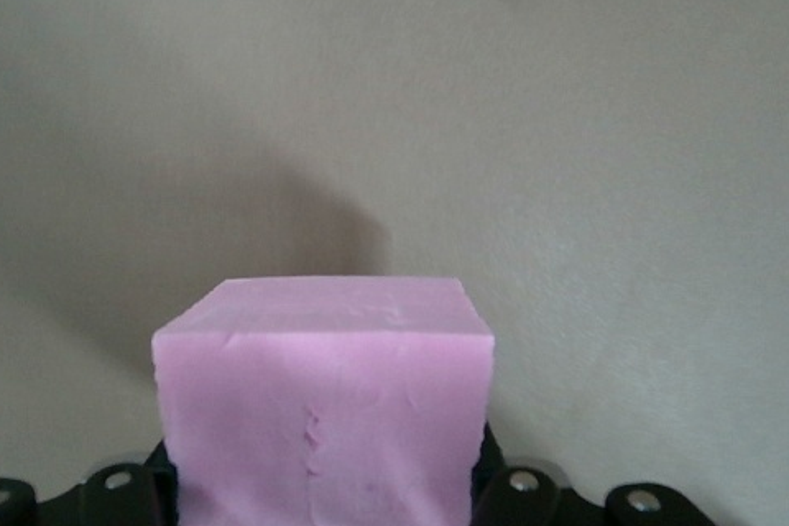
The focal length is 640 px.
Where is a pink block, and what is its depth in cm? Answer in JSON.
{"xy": [326, 400], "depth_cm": 12.1}
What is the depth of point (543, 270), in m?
0.216
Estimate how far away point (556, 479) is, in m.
0.229
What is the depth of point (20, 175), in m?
0.187
